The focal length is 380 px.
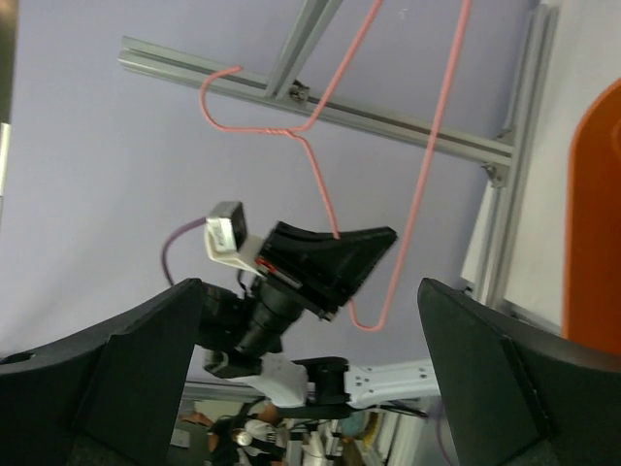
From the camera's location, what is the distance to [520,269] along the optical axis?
2.283 ft

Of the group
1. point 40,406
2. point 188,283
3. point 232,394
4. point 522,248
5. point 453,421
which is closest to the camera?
point 40,406

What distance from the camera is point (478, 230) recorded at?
32.56 inches

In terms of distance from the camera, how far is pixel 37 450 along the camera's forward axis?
0.209 ft

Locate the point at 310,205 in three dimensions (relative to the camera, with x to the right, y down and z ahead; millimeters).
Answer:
(-7, -64, 768)

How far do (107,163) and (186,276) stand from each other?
0.248m

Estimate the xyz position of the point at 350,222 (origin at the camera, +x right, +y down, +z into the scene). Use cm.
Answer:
(7.6, -3.0, 79.6)

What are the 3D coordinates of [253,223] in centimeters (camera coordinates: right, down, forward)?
(-11.9, -2.6, 74.8)

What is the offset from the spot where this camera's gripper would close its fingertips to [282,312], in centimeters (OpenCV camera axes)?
(-3.1, 5.8, 24.3)

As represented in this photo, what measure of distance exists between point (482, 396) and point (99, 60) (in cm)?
76.7

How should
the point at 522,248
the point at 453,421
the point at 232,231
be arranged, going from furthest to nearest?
the point at 522,248 > the point at 232,231 > the point at 453,421

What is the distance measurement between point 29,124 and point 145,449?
739mm

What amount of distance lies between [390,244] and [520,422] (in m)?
0.291

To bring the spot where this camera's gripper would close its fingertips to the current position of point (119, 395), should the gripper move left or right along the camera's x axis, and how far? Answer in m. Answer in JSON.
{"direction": "left", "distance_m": 0.043}

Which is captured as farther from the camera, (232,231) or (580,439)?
(232,231)

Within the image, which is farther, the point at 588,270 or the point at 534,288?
the point at 534,288

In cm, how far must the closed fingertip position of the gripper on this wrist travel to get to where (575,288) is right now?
39.8

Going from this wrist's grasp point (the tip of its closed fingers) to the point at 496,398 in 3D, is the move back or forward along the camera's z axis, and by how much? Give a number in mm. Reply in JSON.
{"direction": "back", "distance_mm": 62}

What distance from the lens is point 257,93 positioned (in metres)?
0.610

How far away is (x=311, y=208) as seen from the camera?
2.523ft

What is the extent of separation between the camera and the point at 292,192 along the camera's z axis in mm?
753

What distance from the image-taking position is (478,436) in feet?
0.317

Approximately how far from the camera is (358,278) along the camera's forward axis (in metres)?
0.373

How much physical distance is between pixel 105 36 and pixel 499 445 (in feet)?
2.577

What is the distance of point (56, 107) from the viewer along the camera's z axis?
2.110 ft

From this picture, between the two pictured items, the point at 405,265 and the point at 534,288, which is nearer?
the point at 534,288

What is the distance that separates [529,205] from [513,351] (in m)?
0.727
